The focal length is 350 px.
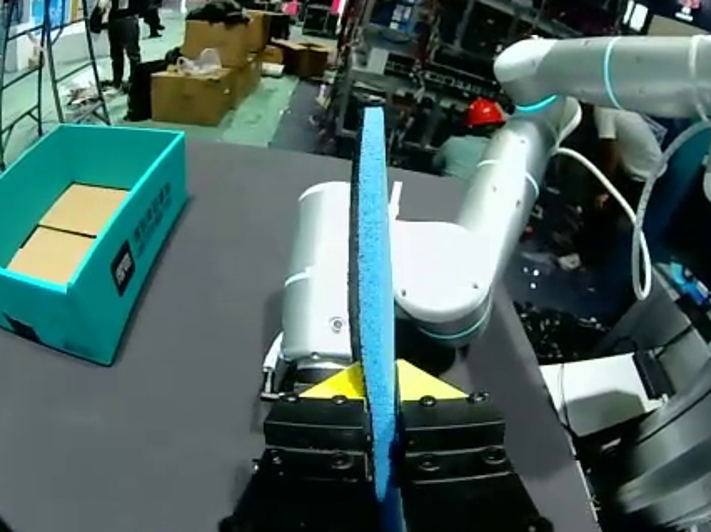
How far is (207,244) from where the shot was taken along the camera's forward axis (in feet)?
1.821

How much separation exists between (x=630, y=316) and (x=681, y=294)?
0.211m

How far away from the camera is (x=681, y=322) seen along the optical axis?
27.73 inches

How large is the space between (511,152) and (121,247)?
0.522 meters

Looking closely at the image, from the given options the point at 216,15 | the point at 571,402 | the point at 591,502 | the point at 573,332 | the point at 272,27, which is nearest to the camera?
the point at 591,502

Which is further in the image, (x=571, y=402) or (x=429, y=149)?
(x=429, y=149)

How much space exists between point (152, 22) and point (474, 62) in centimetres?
504.1

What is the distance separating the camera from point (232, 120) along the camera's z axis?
254.9 centimetres

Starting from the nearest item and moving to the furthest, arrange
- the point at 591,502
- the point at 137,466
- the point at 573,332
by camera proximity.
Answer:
the point at 137,466
the point at 591,502
the point at 573,332

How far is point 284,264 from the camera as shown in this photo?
0.560 meters

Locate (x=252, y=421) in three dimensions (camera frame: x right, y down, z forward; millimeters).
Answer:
(-121, 179, 368)

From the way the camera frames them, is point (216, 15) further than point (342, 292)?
Yes

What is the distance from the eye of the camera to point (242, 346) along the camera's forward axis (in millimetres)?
438

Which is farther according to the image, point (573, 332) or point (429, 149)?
point (429, 149)

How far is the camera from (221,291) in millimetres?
493

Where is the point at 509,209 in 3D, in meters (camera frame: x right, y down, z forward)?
(0.189, -0.068, 0.402)

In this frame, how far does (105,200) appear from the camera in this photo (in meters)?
0.552

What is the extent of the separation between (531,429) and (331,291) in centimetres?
34.4

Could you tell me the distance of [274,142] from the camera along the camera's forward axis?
7.800 feet

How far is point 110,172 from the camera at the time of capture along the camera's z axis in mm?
555

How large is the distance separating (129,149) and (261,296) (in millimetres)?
376

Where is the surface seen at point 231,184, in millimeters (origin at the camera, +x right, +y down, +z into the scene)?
(-261, -163, 688)

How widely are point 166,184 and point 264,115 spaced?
2531 millimetres
